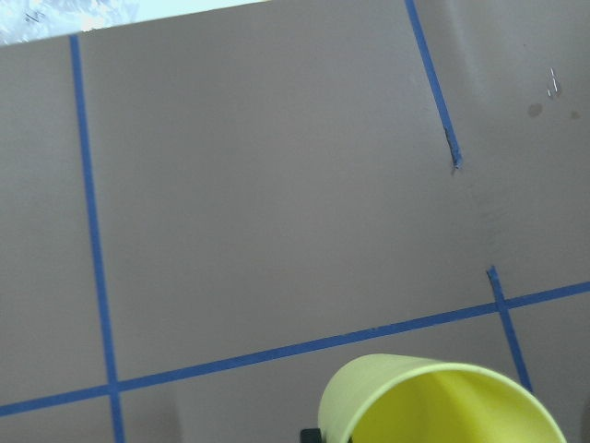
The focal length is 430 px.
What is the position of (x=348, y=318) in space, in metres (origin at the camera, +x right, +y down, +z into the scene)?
(0.054, 0.097, 0.438)

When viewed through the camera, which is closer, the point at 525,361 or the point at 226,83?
the point at 525,361

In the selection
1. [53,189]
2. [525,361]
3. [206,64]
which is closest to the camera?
[525,361]

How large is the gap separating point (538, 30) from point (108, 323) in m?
0.59

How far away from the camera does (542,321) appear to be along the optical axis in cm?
43.8

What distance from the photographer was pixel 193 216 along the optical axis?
45.9 centimetres

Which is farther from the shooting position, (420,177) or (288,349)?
(420,177)

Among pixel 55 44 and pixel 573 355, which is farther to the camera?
pixel 55 44

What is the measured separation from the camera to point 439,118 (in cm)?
48.4

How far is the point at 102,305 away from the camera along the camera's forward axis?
43.9 cm

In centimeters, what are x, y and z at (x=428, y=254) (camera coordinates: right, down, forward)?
(14.0, 3.2, 45.2)

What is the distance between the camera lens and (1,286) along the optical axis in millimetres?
442

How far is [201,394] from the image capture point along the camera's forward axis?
0.42 m

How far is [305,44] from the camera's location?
1.650 feet

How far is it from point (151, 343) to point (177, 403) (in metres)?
0.06

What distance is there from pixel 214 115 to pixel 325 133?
0.417ft

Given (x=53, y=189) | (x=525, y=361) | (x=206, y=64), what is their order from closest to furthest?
(x=525, y=361)
(x=53, y=189)
(x=206, y=64)

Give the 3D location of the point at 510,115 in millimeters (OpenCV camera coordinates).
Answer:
(244, -123, 486)

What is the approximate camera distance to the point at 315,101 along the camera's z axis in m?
0.49

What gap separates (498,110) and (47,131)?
508 mm

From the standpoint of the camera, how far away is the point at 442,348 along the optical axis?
0.43 meters

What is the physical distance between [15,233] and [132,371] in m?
0.20

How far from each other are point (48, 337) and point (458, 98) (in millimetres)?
510
